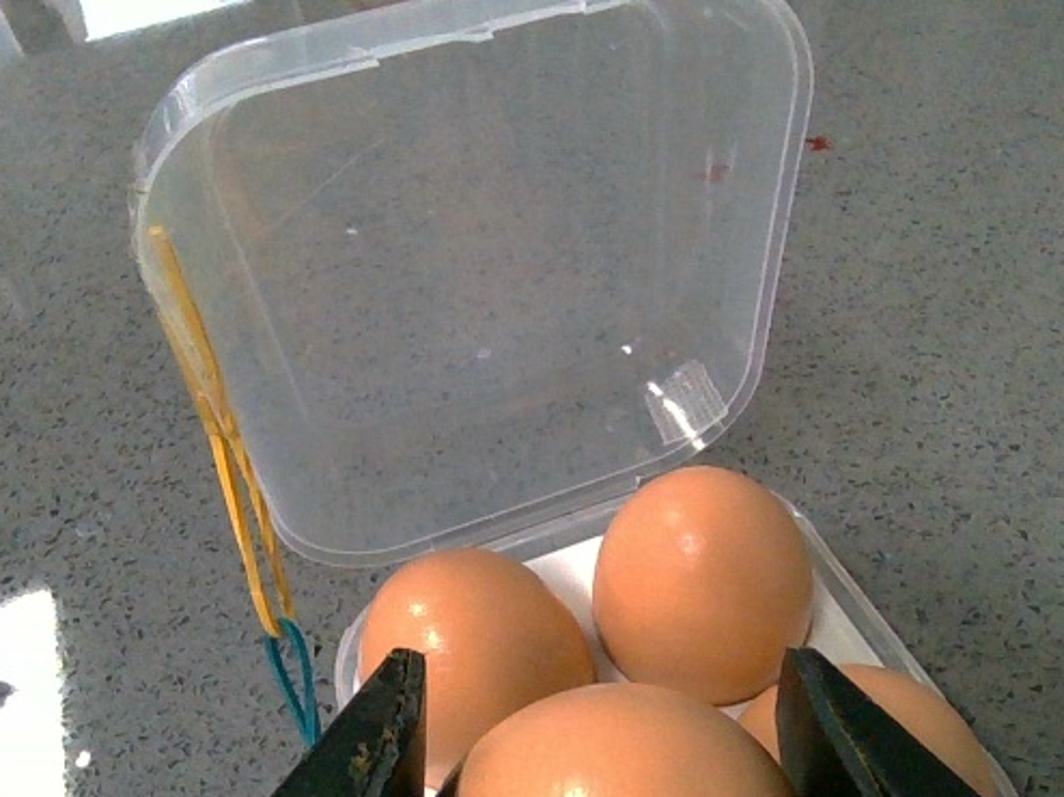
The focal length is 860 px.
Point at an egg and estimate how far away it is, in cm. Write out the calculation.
Pixel: (701, 574)
Edge pixels: (601, 551), (808, 613)
Apparent size = sqrt((808 - 601)^2 + (613 - 551)^2) = 216 px
True size ≈ 4.0 cm
Distance from the camera = focal length * true size / apparent size = 860 * 4.0 / 216 = 15.9 cm
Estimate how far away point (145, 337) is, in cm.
31.4
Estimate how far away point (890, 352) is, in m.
0.268
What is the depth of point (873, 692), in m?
0.129
